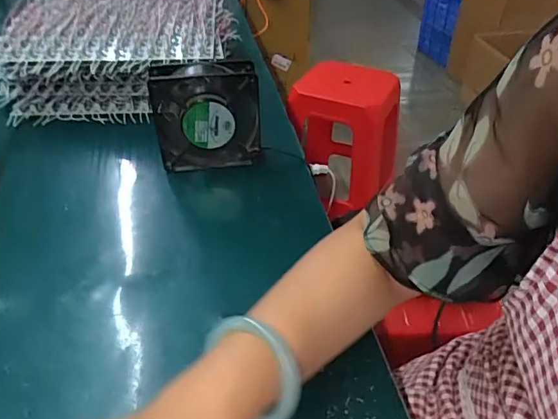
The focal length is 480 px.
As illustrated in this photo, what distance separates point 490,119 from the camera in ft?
0.878

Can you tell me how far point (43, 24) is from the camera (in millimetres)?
801

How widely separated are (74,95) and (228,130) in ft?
1.092

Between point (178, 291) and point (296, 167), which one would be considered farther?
point (296, 167)

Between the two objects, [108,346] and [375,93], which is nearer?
[108,346]

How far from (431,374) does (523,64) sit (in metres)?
0.312

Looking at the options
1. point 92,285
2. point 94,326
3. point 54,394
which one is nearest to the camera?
point 54,394

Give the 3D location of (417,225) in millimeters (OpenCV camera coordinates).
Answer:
(95, 11, 322)

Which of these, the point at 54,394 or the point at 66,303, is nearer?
the point at 54,394

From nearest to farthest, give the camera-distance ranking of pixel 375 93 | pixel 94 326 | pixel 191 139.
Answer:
pixel 94 326
pixel 191 139
pixel 375 93

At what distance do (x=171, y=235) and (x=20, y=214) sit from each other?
18.2 cm

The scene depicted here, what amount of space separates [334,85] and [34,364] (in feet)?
4.958

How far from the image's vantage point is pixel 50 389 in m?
0.378

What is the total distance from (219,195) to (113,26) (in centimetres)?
39.2

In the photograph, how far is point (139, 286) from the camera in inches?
18.20

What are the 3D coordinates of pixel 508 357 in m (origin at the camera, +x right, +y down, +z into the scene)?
(0.182, 0.117, 0.363)

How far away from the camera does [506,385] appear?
338 mm

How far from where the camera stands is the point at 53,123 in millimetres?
752

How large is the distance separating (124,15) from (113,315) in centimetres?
63.4

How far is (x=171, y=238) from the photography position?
1.734ft

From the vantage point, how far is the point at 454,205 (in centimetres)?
29.0

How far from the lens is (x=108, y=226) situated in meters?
0.547

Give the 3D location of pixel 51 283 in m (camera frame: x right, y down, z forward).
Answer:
(-0.219, 0.073, 0.468)
